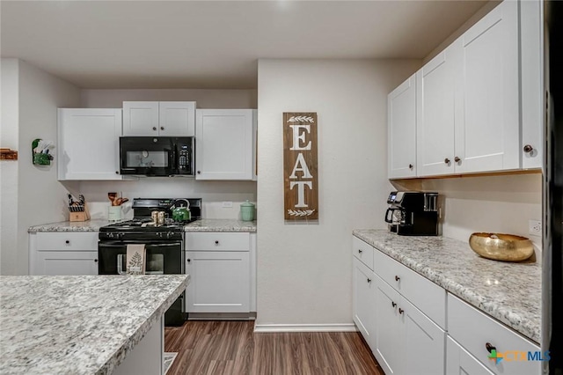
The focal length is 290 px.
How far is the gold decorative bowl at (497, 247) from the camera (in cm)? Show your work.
Edges: (469, 244), (534, 250)
Real size: about 32.5 cm
Apparent size = sqrt((534 - 469)^2 + (250 - 244)^2) = 65 px
Distance = focal length * real size / apparent size = 290 * 32.5 / 65 = 145.0 cm
